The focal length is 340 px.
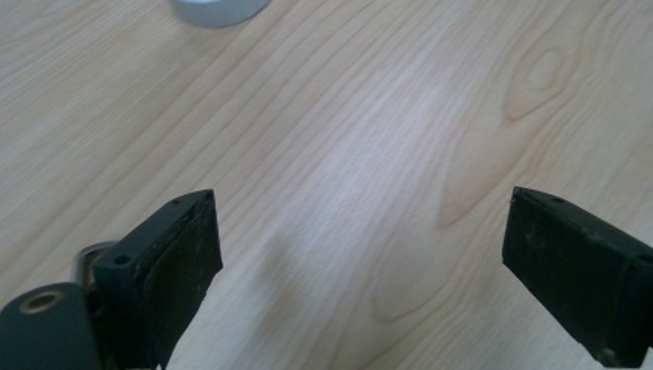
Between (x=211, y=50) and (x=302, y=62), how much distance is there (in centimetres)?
4.7

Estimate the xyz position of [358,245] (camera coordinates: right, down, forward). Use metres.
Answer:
(0.012, 0.024, 0.132)

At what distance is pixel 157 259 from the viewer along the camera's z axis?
67mm

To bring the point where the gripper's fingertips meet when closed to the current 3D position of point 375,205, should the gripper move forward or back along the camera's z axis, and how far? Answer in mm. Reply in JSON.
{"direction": "forward", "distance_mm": 23}

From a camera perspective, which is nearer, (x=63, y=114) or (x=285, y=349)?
(x=285, y=349)

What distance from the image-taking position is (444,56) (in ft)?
0.509

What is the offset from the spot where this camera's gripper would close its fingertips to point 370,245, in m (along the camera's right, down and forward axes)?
(0.008, 0.016, 0.018)

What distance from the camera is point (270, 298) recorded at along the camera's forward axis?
5.06 inches

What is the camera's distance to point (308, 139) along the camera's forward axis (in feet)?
0.483

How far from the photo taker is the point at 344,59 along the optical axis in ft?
0.520

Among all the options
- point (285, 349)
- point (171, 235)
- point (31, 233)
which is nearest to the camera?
point (171, 235)

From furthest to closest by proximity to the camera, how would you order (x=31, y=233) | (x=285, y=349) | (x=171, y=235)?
(x=31, y=233)
(x=285, y=349)
(x=171, y=235)

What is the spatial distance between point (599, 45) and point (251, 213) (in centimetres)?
17.3

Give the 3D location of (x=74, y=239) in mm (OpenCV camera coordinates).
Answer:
(-108, 23, 142)

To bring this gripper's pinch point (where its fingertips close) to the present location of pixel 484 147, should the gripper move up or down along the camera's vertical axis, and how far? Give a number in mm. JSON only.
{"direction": "up", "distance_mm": 23}

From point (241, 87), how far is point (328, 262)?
91 mm

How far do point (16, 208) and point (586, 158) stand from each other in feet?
0.806

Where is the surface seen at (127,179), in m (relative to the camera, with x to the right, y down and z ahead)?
(-0.089, -0.003, 0.148)

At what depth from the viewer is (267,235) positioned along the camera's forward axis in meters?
0.136

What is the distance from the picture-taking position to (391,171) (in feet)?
0.459

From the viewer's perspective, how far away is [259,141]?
14.9 cm

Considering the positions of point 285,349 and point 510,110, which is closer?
point 285,349

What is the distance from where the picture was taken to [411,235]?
0.132 meters

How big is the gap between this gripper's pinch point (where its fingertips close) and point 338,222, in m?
0.024

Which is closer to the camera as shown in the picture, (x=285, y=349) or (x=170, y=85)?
(x=285, y=349)

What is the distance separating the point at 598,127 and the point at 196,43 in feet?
0.617

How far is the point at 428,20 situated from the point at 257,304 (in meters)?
0.151
